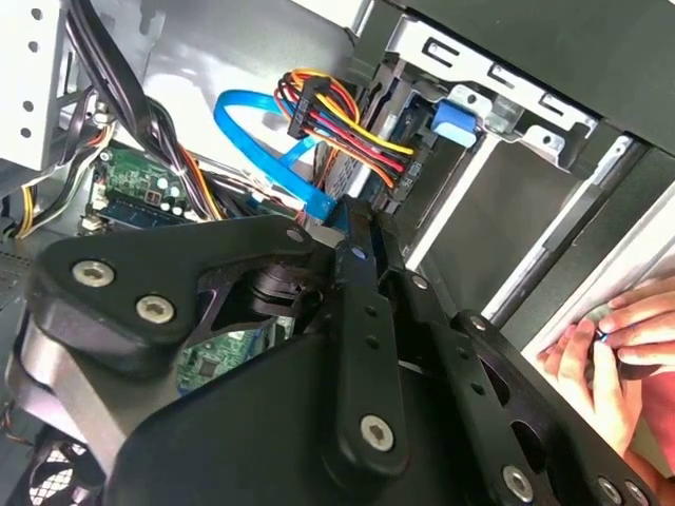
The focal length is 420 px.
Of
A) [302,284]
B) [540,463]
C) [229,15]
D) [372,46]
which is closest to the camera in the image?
[540,463]

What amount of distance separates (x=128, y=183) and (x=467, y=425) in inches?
12.05

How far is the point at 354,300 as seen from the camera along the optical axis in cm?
9.1

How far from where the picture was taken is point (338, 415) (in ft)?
0.205

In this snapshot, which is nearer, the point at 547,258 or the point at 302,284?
the point at 302,284

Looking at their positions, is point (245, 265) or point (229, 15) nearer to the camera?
point (245, 265)

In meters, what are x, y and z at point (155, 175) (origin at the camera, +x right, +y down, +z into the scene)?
(-0.133, -0.056, 0.308)

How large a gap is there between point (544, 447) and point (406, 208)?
0.359 feet

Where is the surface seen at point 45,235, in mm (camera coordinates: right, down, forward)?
(-230, -12, 329)

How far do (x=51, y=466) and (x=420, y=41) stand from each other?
39.0 cm

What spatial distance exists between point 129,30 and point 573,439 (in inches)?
10.34

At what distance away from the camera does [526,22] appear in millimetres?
129

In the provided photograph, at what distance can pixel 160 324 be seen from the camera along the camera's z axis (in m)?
0.067

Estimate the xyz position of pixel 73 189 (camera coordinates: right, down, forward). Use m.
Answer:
(-0.195, -0.046, 0.308)

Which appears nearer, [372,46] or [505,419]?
[505,419]

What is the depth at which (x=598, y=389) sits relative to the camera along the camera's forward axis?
0.387 meters

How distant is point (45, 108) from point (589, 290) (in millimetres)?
445

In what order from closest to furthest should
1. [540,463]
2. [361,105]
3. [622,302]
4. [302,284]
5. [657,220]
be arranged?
[540,463] → [302,284] → [361,105] → [657,220] → [622,302]

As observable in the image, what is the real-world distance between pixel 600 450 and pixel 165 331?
0.293 feet

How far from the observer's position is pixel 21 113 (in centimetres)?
14.4

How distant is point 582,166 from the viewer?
15.6 centimetres

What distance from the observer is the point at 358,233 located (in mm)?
130

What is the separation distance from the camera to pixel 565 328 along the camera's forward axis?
0.427m
